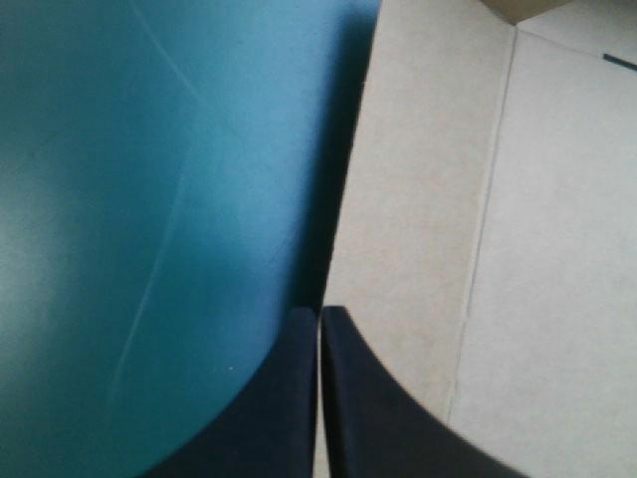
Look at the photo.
Would you say the box seen at (498, 220) is less than 4.6 in from the gripper's fingertips? (yes/no)
Answer: no
